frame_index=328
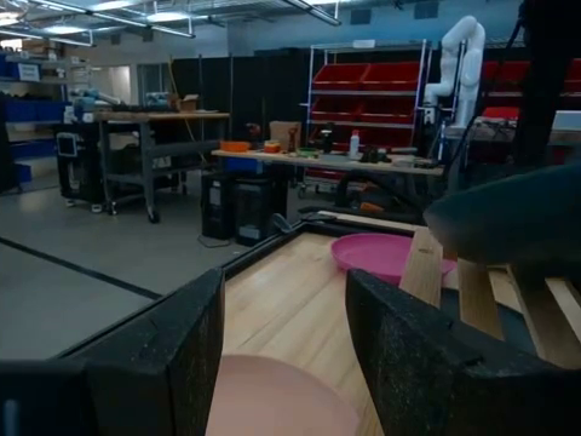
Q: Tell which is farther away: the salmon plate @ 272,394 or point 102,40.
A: point 102,40
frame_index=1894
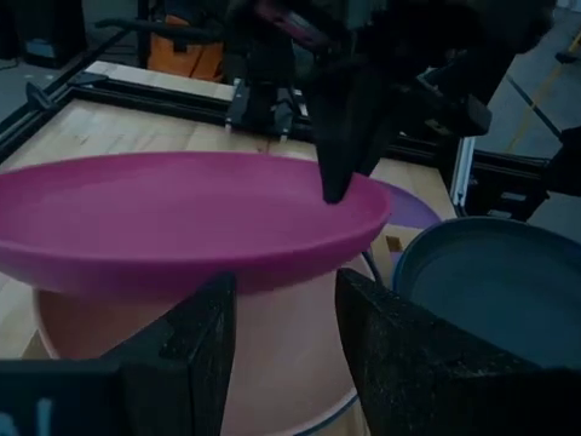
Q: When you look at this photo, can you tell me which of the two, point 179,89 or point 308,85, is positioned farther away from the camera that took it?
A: point 179,89
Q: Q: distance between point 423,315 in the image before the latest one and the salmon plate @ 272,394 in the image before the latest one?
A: 0.31 metres
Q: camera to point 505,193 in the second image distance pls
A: 0.81 metres
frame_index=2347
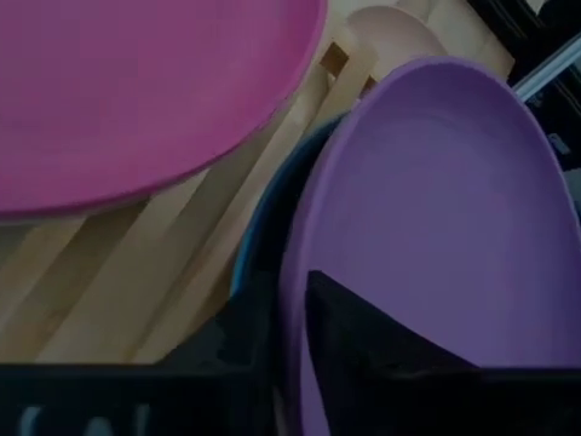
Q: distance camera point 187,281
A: 0.15 metres
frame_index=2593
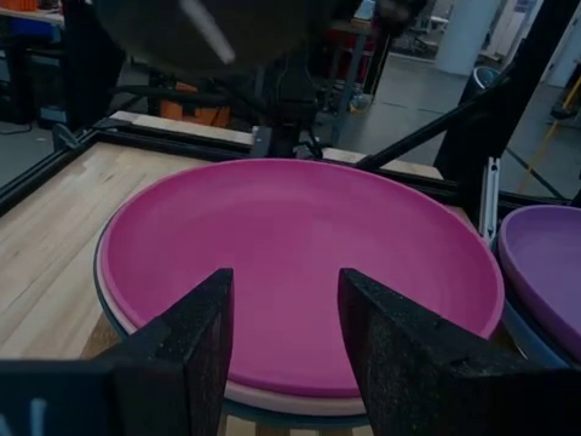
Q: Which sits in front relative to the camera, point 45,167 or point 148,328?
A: point 148,328
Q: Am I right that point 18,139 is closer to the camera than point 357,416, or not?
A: no
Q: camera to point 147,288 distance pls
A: 0.19 metres
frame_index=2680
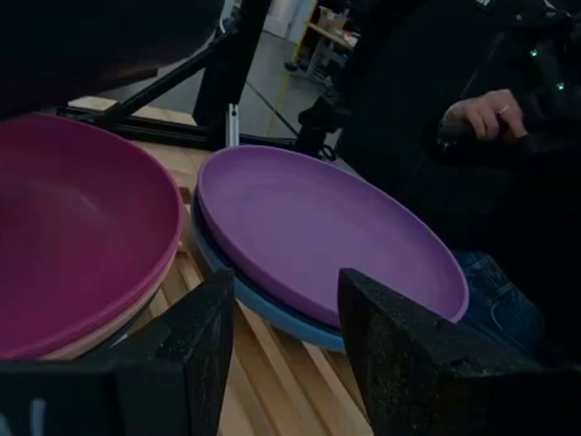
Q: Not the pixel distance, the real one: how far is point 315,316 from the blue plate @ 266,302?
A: 0.03 metres
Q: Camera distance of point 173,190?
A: 0.21 metres
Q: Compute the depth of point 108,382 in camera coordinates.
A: 0.03 metres
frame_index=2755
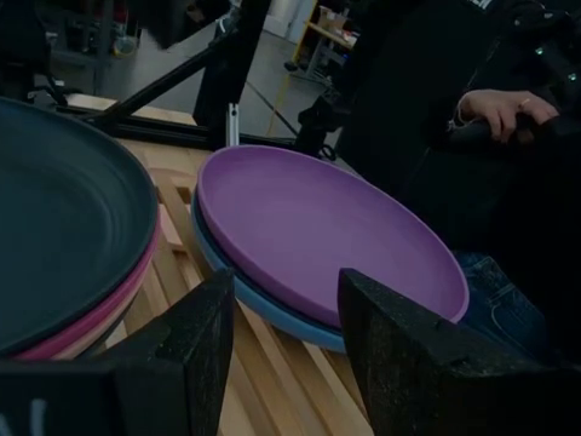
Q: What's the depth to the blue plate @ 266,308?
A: 0.19 metres
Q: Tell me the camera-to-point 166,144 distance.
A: 0.77 metres
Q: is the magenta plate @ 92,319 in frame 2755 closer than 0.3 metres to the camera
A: yes
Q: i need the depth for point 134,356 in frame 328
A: 0.06 metres
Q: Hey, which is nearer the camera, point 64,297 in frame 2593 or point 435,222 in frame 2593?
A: point 435,222 in frame 2593
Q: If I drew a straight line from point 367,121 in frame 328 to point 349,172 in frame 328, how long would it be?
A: 0.98 metres
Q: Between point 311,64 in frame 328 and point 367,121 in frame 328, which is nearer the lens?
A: point 367,121 in frame 328
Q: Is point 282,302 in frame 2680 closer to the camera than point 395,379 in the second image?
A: no
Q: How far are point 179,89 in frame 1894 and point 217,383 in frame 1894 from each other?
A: 0.85 metres
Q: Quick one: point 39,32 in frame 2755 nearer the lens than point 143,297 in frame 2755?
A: no
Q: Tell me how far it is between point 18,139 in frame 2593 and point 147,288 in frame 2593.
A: 3.20 metres
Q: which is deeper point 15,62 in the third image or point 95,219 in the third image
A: point 95,219 in the third image
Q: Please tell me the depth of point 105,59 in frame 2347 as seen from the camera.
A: 0.12 metres
